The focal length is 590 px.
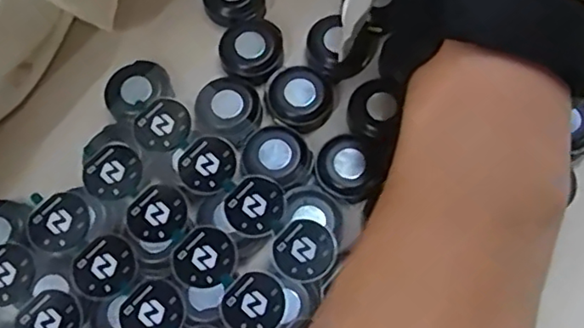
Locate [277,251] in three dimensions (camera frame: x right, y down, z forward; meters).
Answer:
(-0.006, 0.035, 0.237)

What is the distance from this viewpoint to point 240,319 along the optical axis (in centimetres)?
22.8

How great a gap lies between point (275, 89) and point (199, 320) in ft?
0.34

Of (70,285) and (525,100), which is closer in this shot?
(525,100)

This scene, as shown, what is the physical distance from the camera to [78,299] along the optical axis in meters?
0.23

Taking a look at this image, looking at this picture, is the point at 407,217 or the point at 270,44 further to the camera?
the point at 270,44

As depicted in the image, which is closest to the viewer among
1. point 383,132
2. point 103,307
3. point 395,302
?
point 395,302

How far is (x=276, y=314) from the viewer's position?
0.23 metres

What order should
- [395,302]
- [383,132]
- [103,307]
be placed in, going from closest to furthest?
[395,302] < [103,307] < [383,132]

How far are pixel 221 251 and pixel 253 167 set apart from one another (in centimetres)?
3.8

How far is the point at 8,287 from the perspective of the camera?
9.19 inches

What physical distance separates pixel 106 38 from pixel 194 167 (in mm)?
84

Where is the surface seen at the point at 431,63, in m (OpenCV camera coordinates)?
(0.041, -0.029, 0.170)

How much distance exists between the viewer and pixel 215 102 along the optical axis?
0.851ft

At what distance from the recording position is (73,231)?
0.790ft

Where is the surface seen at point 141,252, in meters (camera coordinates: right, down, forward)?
(-0.060, 0.036, 0.237)

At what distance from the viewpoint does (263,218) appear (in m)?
0.24

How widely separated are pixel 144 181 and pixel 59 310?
60 mm

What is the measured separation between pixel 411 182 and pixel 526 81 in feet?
0.14

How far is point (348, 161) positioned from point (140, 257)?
0.09 m

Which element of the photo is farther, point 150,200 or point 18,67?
point 18,67

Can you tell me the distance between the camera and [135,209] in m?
0.24

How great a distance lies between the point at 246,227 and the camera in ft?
0.79
